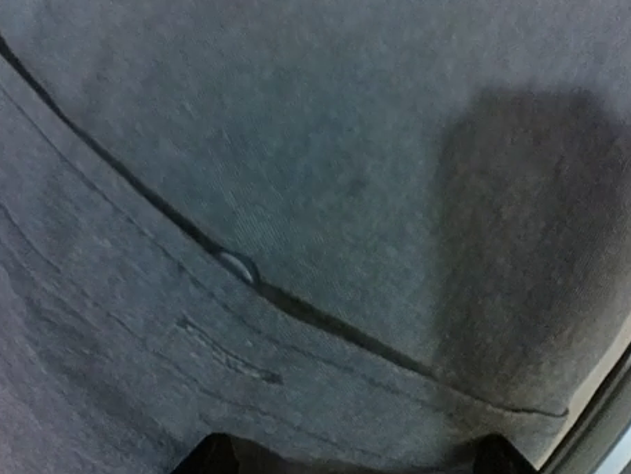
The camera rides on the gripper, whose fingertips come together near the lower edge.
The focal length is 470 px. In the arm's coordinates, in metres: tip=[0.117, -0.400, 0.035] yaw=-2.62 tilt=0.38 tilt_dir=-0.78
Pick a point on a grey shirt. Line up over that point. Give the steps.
Grey shirt: at (330, 102)
Spot straight below the gripper: (354, 463)
Error right in the picture: about -0.004 m
Error up in the picture: about 0.074 m
Picture right, in the arm's axes = (cos(yaw), sin(yaw)) = (cos(-2.62), sin(-2.62)) = (-0.867, -0.498)
Picture up, in the arm's axes = (-sin(yaw), cos(yaw)) = (0.498, -0.867)
Move = error right * picture right + error up * picture up = -0.004 * (-0.867, -0.498) + 0.074 * (0.498, -0.867) = (0.040, -0.062) m
Goal = tip + move = (0.117, -0.400) + (0.040, -0.062) = (0.157, -0.462) m
Distance to move = sqrt(0.040^2 + (-0.062)^2) = 0.074 m
Already lined up (within 0.02 m)? 0.074 >= 0.02, so no
